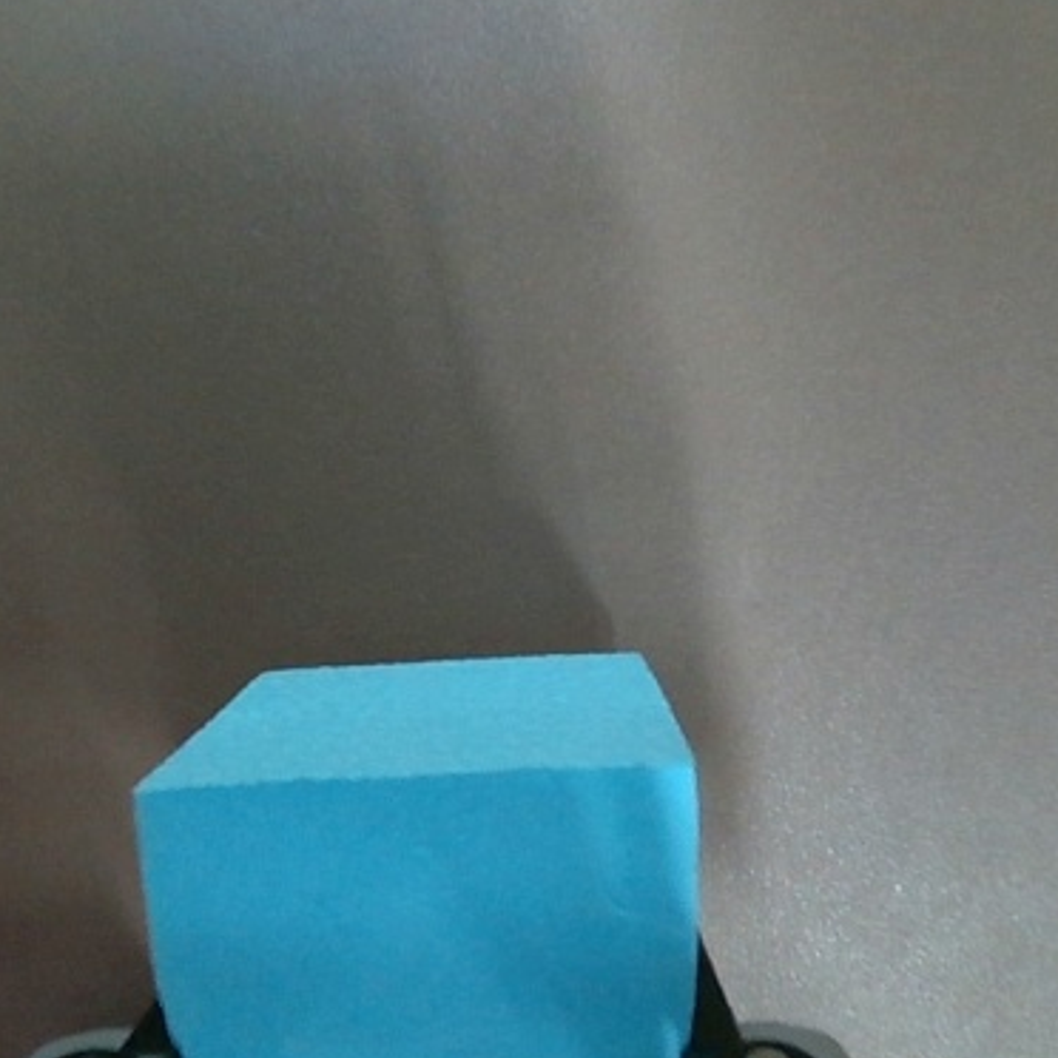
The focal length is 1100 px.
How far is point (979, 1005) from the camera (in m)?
0.184
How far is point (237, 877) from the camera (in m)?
0.116
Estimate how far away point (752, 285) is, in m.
0.186
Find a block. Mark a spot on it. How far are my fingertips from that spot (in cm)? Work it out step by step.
Where the fingertips would meet: pixel (455, 957), depth ≈ 16.4 cm
Block: pixel (422, 871), depth ≈ 11.6 cm
Forward = object depth - fingertip depth = 11.6 - 16.4 = -4.8 cm
Right of the fingertips ≈ 0.0 cm
Down from the fingertips ≈ -2.6 cm
Distance = √(forward² + right² + down²) = √((-4.8)² + 0.0² + (-2.6)²) = 5.5 cm
